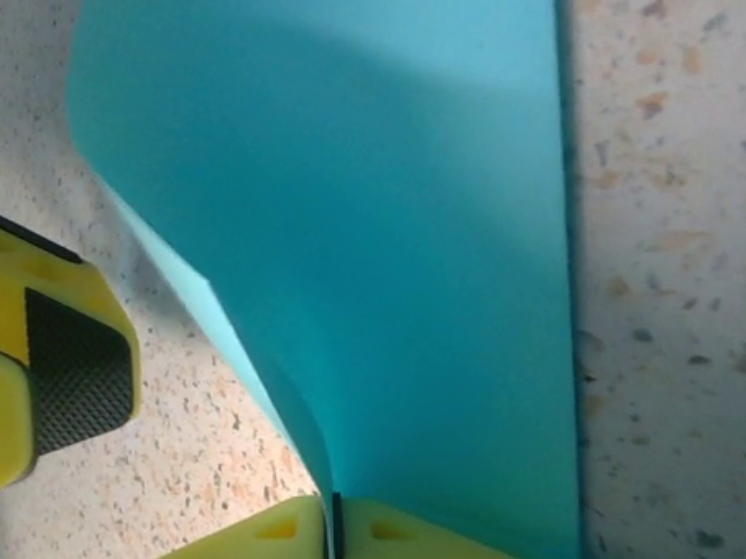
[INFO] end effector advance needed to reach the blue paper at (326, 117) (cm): 4
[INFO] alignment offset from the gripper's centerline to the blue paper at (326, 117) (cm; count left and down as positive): [0, -5]
